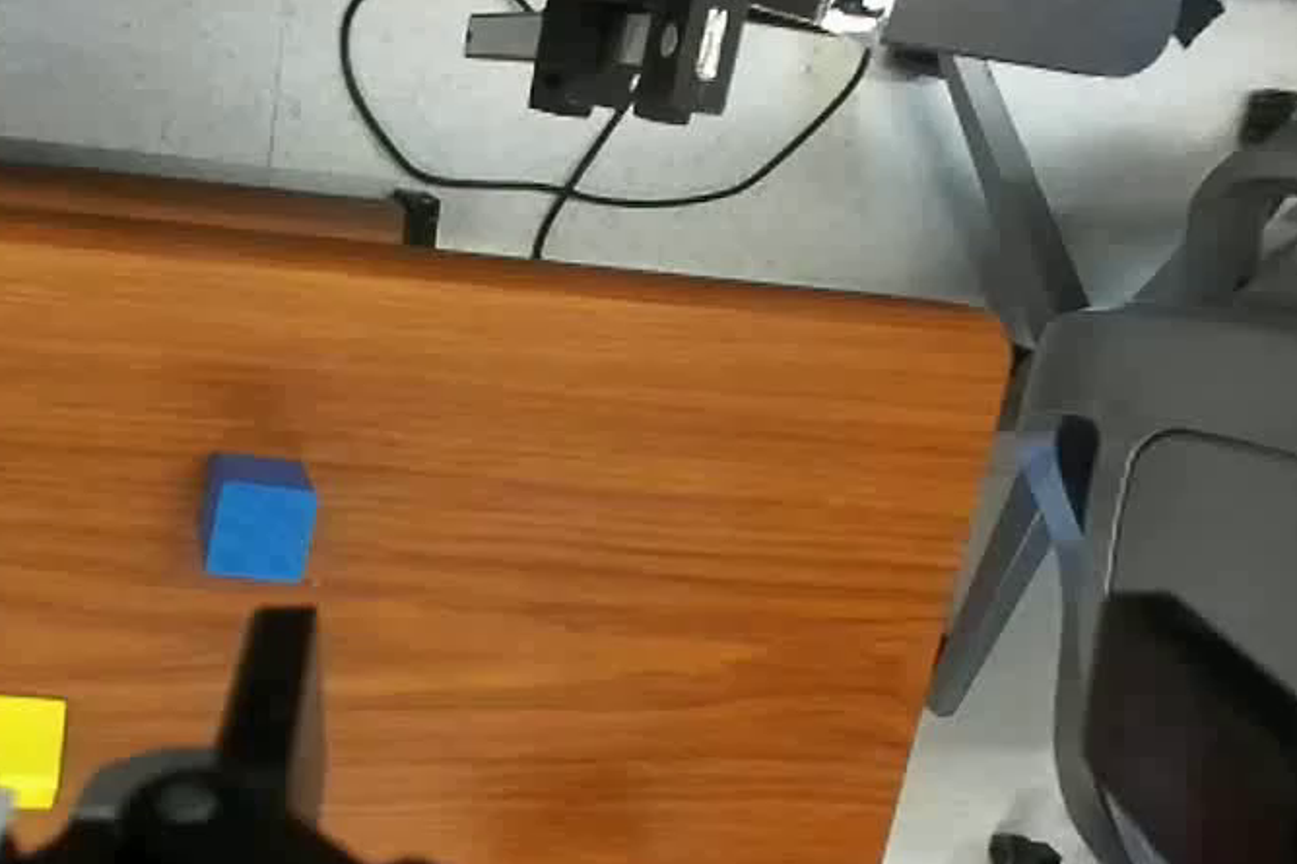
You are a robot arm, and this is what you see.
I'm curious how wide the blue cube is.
~3.2 centimetres
